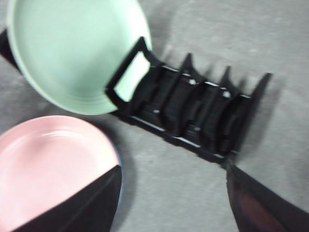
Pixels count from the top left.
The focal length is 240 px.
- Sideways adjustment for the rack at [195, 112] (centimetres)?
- Right: 3.3cm
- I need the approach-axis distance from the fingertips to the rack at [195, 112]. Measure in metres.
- 0.228m
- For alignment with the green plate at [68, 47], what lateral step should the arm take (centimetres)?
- Left: 13.9cm
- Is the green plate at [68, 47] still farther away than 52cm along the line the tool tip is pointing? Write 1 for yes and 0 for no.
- 0
